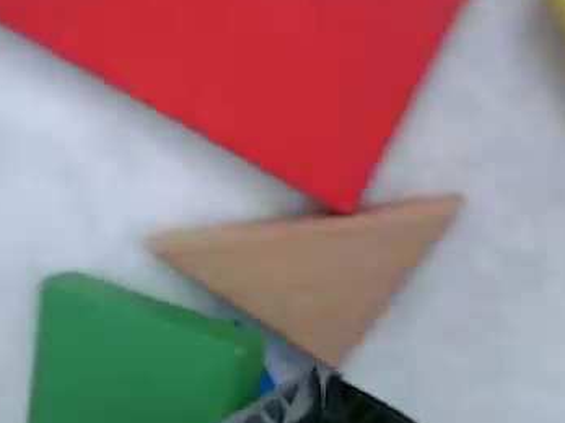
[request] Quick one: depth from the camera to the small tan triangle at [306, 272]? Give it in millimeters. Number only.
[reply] 115
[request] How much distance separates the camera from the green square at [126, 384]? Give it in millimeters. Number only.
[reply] 120
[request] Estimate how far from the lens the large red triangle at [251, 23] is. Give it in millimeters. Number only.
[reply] 111
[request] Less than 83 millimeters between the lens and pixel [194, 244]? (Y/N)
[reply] N
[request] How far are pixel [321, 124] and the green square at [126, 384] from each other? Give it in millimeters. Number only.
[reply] 52
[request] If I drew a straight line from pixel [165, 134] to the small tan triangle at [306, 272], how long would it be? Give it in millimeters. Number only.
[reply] 32
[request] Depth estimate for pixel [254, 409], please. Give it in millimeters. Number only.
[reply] 111
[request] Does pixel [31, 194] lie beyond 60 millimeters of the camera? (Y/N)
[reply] Y
